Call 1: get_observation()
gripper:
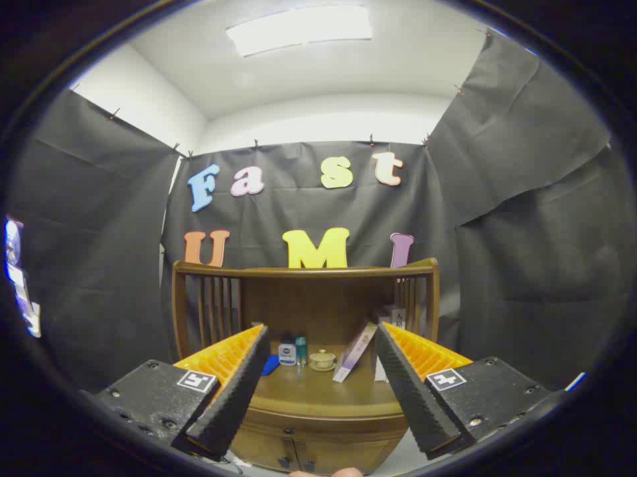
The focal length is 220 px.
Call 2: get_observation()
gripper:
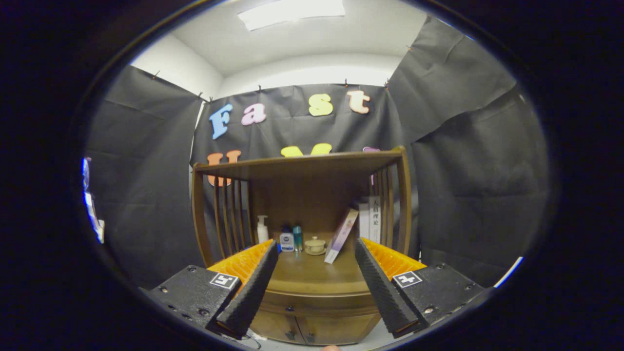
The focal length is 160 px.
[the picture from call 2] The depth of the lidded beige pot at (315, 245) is 57.2 centimeters.
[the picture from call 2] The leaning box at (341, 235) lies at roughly 49.4 centimeters from the camera.
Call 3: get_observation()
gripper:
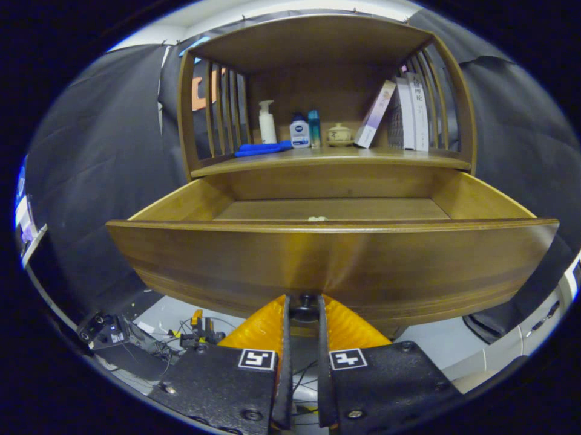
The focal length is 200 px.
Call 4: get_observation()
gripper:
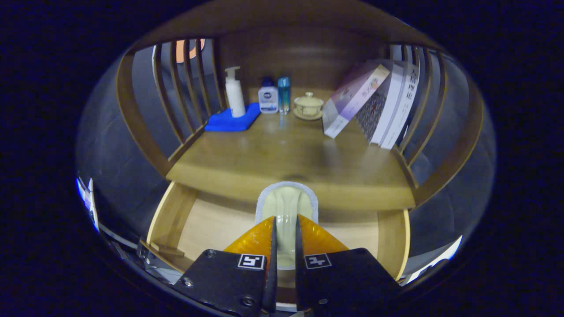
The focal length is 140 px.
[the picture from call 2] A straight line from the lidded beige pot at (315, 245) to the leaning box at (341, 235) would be 14.1 centimeters long.
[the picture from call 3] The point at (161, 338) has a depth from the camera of 68.3 centimeters.
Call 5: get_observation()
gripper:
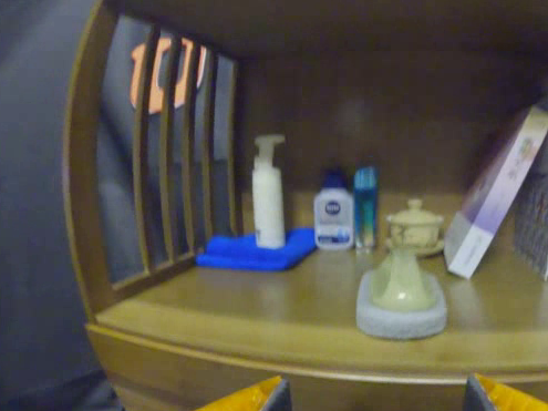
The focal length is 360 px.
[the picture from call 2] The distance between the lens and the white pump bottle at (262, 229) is 60.3 centimeters.
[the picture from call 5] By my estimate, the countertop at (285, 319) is 30.4 centimeters from the camera.
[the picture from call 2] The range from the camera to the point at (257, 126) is 113.8 centimeters.
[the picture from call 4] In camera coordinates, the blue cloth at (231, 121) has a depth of 35.6 centimeters.
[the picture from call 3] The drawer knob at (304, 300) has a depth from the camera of 13.0 centimeters.
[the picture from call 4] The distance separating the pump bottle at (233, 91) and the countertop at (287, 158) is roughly 27.3 centimeters.
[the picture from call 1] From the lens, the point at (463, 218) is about 90.0 centimeters away.
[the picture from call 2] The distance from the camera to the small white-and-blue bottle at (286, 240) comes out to 62.7 centimeters.
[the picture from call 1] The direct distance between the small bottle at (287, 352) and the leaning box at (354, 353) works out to 25.9 centimeters.
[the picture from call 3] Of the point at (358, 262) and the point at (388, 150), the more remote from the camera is the point at (388, 150).
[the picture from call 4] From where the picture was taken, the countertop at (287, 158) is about 28.4 centimeters away.
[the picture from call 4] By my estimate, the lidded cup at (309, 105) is 34.6 centimeters from the camera.
